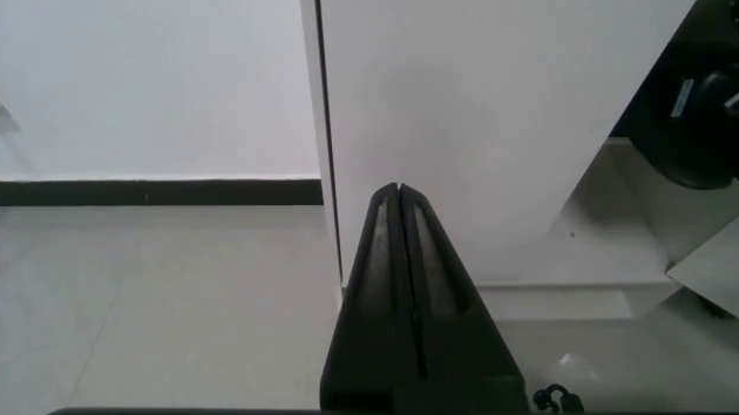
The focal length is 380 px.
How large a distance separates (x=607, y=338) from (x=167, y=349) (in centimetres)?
65.0

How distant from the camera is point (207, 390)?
509 millimetres

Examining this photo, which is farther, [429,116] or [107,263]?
[107,263]

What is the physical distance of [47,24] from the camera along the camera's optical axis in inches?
17.73

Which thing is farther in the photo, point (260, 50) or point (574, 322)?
point (574, 322)

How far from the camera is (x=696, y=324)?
0.59 m

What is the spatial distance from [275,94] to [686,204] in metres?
0.54

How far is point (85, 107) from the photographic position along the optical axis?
0.53 m

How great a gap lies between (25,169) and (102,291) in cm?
24.1

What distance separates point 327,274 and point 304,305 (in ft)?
0.20

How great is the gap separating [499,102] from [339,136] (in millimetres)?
115

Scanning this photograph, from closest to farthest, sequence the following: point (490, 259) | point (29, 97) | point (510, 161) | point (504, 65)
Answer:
point (504, 65)
point (510, 161)
point (490, 259)
point (29, 97)

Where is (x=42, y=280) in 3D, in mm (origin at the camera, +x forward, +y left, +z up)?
(594, 519, -116)

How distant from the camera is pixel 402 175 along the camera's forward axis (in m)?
0.32

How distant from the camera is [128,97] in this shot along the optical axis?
0.52m

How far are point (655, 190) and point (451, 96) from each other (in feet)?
1.39

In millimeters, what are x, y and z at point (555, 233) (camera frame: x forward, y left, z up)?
(511, -247, -35)

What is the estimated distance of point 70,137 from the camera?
56.9 cm

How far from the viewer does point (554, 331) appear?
57.7 cm

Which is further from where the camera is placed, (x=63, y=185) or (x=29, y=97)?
(x=63, y=185)

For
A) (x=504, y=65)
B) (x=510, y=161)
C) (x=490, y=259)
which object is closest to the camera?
(x=504, y=65)

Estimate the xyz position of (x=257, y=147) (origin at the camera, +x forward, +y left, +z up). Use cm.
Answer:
(58.6, 17.3, 9.2)

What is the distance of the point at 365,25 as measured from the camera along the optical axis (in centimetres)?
22.1
